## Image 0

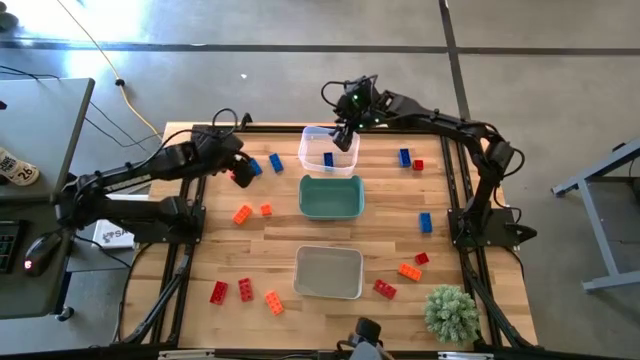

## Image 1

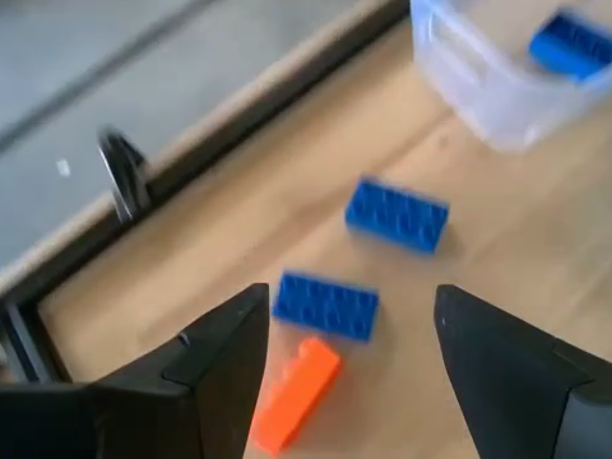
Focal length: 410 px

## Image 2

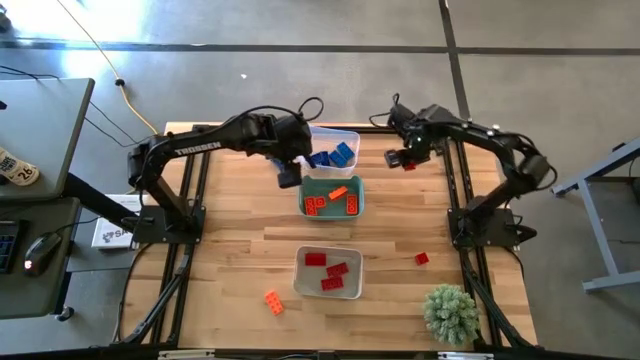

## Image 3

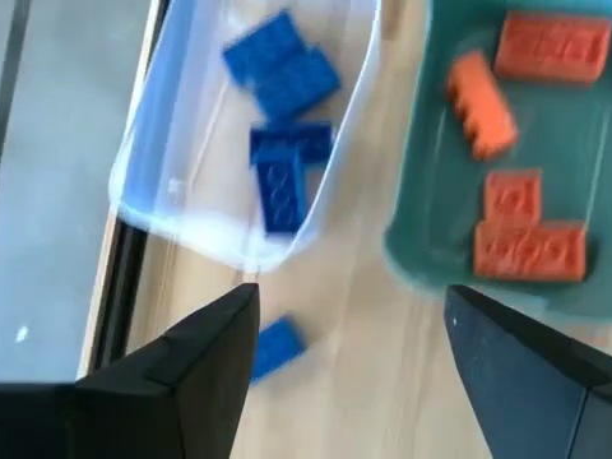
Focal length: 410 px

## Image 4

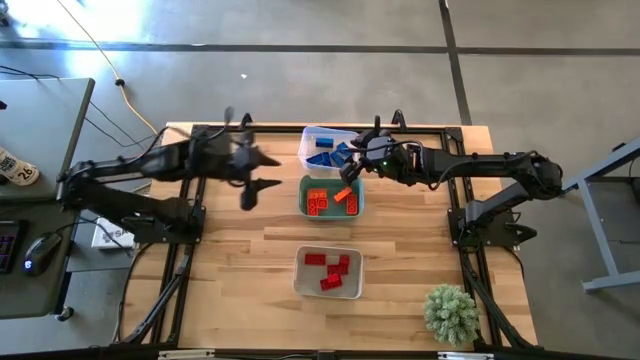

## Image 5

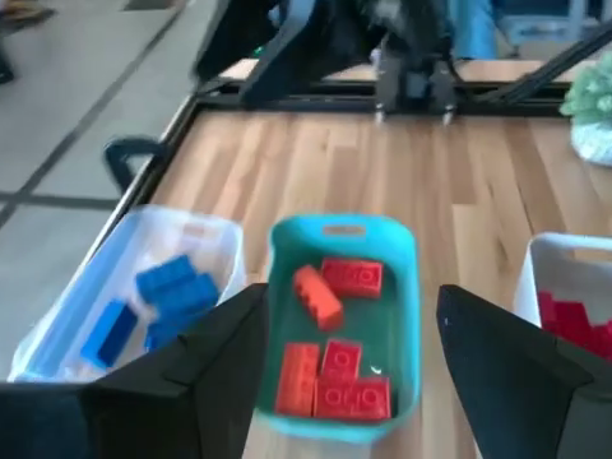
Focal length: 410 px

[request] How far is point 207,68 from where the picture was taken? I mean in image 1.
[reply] 152.7 cm
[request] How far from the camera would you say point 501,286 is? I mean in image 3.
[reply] 27.4 cm
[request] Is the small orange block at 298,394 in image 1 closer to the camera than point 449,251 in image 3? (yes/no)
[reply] yes
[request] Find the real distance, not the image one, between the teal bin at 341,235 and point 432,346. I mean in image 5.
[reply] 14.3 cm
